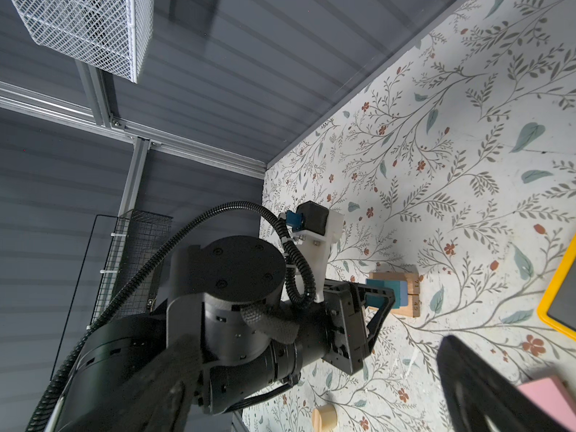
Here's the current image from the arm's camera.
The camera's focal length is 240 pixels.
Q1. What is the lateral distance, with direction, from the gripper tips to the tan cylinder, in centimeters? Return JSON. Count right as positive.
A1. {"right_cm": 0.9}

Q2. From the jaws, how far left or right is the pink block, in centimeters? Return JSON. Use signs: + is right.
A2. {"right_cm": 18.1}

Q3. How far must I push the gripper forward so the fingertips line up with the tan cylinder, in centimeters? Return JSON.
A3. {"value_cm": 14.8}

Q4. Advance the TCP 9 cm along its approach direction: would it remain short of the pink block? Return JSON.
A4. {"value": false}

